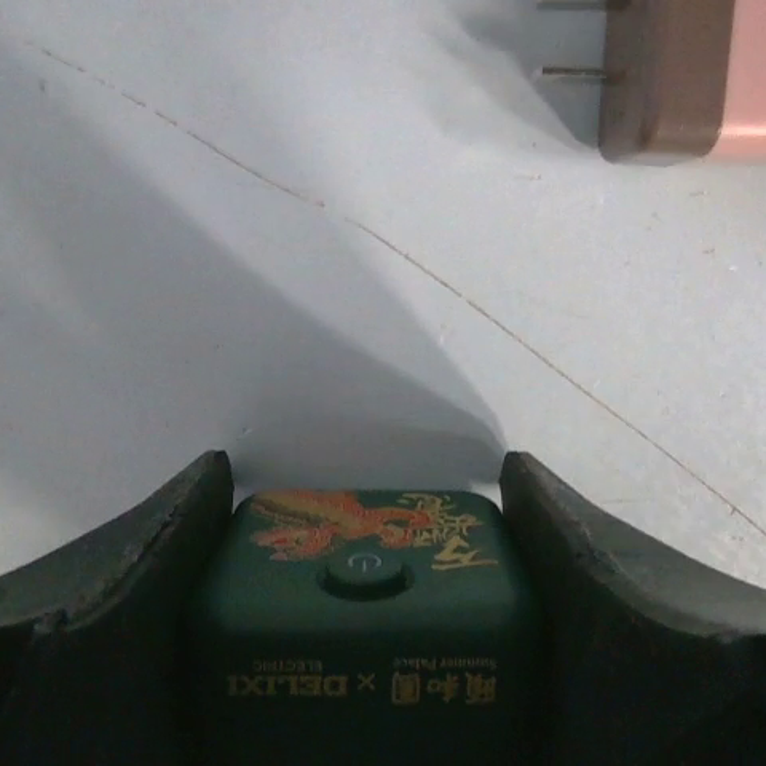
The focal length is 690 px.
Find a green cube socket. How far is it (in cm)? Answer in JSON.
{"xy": [364, 626], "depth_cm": 9.5}
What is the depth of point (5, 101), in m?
0.14
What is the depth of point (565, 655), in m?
0.09
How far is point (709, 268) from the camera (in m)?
0.14
